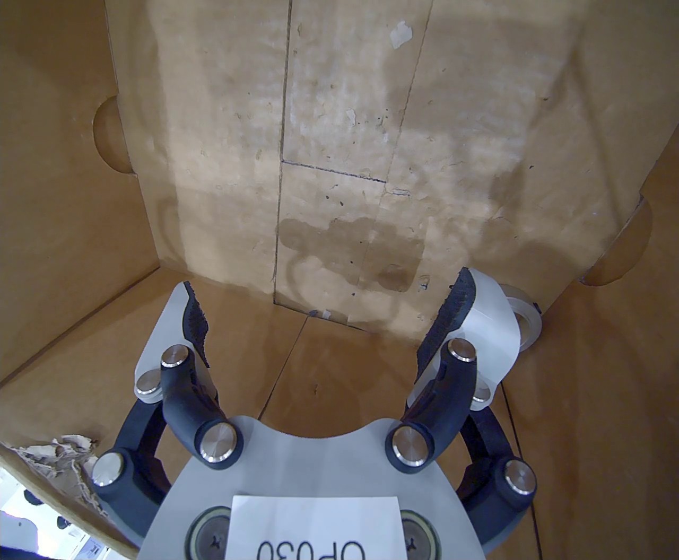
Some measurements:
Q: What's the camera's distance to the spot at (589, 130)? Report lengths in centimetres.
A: 32.5 centimetres.
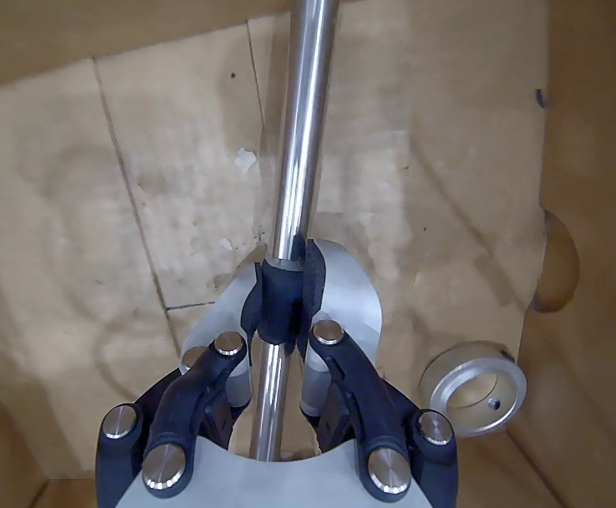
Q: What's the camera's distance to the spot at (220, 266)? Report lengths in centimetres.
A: 49.8 centimetres.
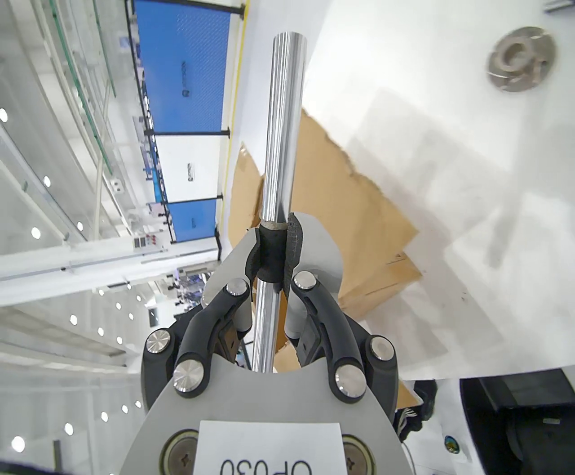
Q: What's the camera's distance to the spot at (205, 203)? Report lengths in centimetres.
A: 420.2 centimetres.
